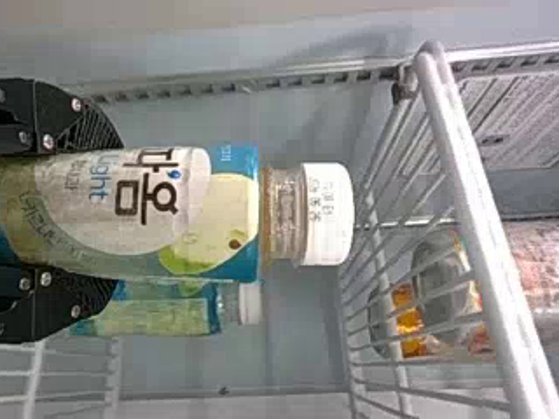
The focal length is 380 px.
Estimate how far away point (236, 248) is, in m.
0.128
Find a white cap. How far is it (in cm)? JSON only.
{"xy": [331, 213], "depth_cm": 12.9}
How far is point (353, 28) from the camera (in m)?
0.206
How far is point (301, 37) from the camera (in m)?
0.210
